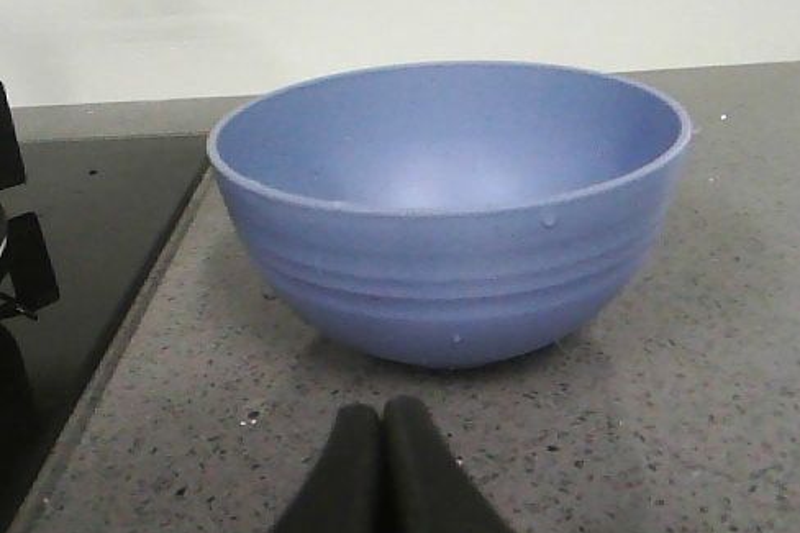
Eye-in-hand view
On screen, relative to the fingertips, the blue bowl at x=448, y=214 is higher.
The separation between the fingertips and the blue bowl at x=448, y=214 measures 8.4 cm.
